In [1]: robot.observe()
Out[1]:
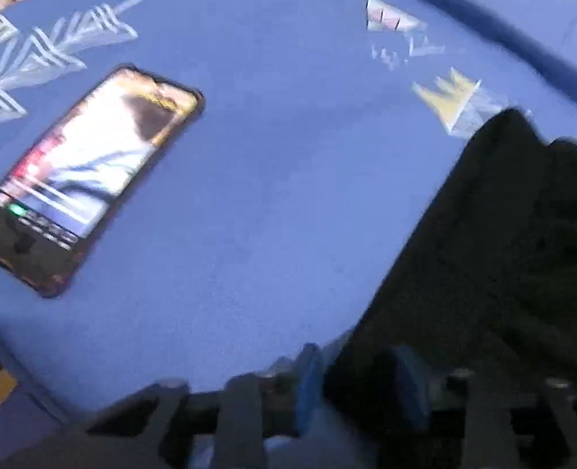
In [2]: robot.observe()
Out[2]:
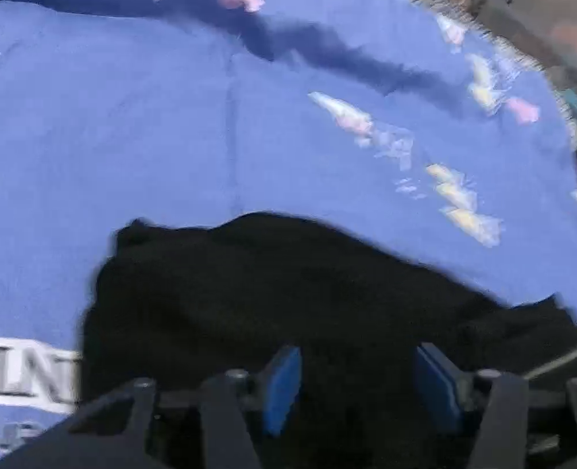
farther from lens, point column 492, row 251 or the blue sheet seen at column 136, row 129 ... point column 492, row 251
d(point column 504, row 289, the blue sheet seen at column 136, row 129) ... 14.7 inches
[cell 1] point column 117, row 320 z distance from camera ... 7.2 inches
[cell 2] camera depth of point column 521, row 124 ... 27.9 inches
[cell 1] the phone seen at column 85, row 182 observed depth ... 8.5 inches
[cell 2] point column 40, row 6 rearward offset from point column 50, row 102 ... 3.8 inches
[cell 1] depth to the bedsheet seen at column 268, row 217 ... 9.1 inches
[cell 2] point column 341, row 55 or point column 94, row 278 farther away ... point column 341, row 55
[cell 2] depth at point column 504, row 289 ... 15.1 inches
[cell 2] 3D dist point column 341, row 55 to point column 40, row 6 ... 16.2 inches
